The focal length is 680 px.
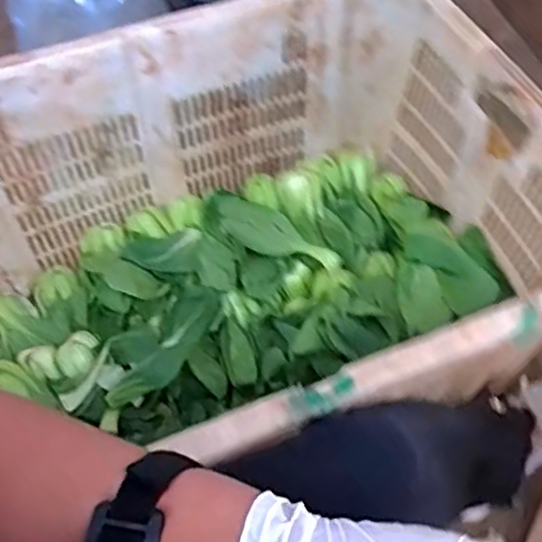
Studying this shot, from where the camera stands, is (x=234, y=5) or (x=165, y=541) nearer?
(x=165, y=541)

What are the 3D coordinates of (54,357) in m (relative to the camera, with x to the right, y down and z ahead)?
(-0.266, 0.105, 0.836)

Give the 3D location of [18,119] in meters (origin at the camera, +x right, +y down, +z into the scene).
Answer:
(-0.276, -0.167, 0.742)

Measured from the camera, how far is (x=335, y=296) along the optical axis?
0.828 meters

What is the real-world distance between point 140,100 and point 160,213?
0.185 meters

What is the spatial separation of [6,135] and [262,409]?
46.2cm

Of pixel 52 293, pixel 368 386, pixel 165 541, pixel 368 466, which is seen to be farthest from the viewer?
pixel 52 293

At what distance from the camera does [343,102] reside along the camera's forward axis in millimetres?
914

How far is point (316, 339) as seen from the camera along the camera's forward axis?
30.93 inches

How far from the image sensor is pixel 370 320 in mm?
783

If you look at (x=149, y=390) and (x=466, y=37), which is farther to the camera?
(x=149, y=390)

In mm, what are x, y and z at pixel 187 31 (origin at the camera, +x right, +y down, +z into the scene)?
(-92, -267, 755)

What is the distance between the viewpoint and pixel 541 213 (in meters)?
0.708

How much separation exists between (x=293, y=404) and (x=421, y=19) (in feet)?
1.717

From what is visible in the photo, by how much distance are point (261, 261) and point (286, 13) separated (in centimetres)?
30.2

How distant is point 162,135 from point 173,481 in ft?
2.004

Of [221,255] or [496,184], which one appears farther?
[221,255]

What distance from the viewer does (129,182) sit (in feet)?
2.931

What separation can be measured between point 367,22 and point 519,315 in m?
0.445

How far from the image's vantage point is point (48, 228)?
0.887 meters

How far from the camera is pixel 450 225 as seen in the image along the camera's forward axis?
2.861 ft

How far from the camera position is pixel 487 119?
0.743 metres

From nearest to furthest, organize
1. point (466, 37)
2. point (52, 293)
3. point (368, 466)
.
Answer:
point (368, 466)
point (466, 37)
point (52, 293)
